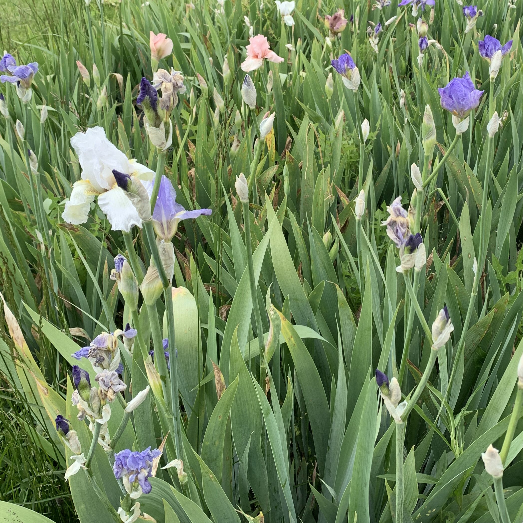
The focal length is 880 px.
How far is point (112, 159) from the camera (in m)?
1.102
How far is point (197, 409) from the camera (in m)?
1.585
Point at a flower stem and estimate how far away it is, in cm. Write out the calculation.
Location: (253, 287)
Endpoints: (244, 202), (264, 382)
Apparent size = sqrt((264 - 244)^2 + (382 - 202)^2) = 181 px
Physical size: about 31.1 cm
Distance from the camera = focal length * physical size / apparent size = 880 * 31.1 / 181 = 151.2 cm
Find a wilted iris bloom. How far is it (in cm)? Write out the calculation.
Location: (169, 210)
Endpoints: (154, 181), (178, 227)
Apparent size = sqrt((178 - 154)^2 + (227 - 181)^2) = 52 px
Physical size: about 7.0 cm
Distance from the camera = focal length * physical size / apparent size = 880 * 7.0 / 52 = 118.5 cm
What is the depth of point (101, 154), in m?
1.101
